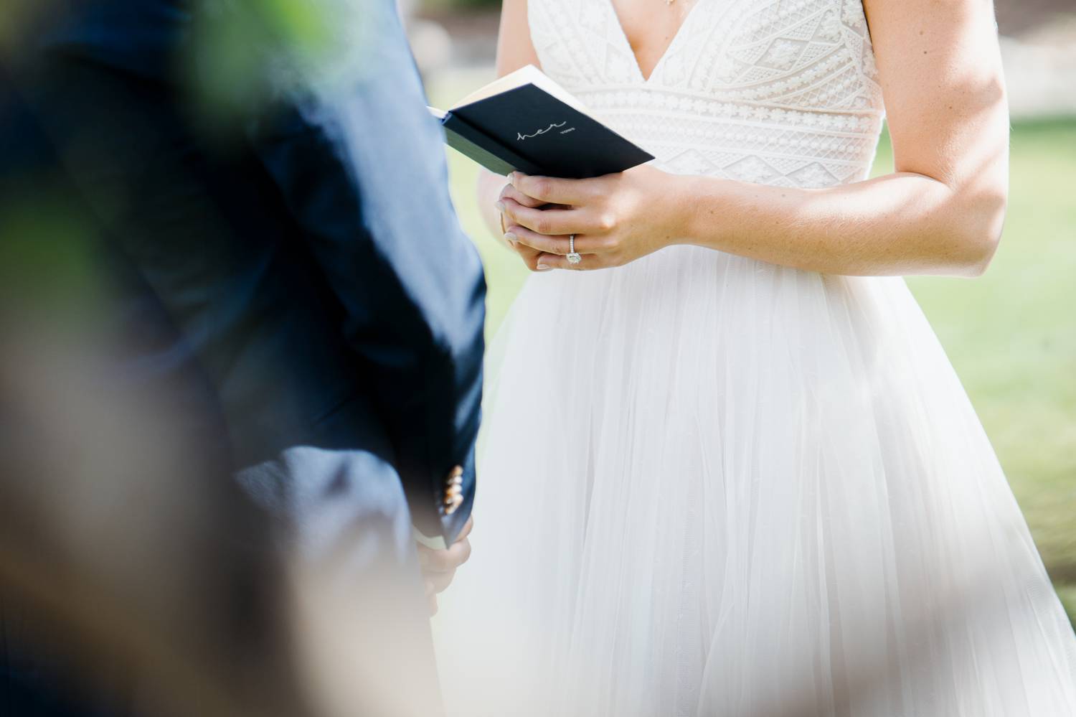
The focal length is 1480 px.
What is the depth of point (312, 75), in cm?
81.0
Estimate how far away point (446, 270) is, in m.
0.882
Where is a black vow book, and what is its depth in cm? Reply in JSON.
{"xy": [536, 131], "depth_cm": 93.9}
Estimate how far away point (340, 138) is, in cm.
82.3
